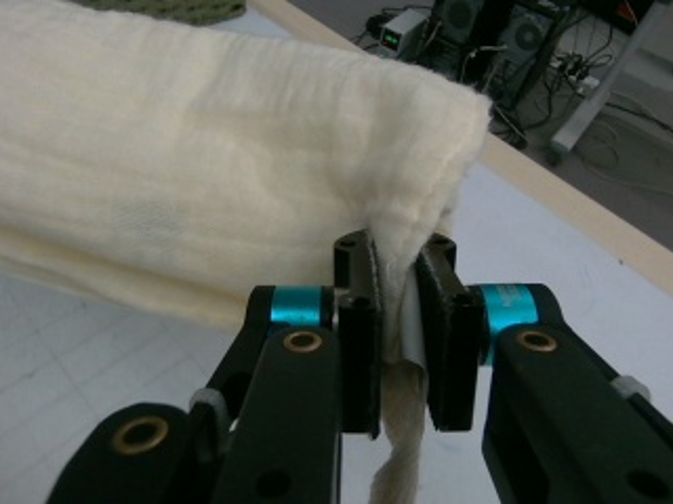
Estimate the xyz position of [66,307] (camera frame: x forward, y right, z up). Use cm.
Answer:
(23.7, -13.9, -2.9)

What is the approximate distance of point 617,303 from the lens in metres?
0.297

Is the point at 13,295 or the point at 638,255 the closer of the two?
the point at 13,295

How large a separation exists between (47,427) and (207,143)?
0.508 ft

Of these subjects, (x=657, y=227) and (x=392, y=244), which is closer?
(x=392, y=244)

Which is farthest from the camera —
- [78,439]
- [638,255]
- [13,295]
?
[638,255]

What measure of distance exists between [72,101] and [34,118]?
0.013m

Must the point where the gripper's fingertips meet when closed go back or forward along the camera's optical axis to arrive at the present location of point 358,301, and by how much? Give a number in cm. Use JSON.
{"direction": "back", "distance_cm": 3.2}

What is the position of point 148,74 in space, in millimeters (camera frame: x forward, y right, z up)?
(152, -63, 59)

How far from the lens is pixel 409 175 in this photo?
99 mm

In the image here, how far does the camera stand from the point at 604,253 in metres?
0.324

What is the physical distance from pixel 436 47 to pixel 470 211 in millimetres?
1428

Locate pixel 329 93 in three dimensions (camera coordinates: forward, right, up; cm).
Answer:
(12.1, -0.2, 4.2)

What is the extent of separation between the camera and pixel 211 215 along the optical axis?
0.132 meters

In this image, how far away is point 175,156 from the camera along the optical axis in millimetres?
138

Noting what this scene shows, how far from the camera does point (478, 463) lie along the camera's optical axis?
0.220 meters

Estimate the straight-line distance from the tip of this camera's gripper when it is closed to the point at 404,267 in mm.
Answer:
16

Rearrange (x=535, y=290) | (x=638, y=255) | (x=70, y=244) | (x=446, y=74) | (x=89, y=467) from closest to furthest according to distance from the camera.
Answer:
(x=89, y=467) → (x=535, y=290) → (x=70, y=244) → (x=638, y=255) → (x=446, y=74)

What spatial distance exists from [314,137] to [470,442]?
0.178 meters

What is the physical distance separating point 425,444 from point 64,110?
20.6 cm

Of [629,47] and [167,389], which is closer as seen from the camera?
[167,389]

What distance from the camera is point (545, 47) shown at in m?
1.474

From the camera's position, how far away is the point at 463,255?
302 mm

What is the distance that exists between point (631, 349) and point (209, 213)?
10.63 inches

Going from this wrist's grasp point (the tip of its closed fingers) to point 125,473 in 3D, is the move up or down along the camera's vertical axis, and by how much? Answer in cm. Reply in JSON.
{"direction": "down", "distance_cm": 1.7}

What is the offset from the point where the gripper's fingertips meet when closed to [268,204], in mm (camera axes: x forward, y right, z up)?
(18, -30, 20)

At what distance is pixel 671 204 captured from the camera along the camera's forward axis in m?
1.460
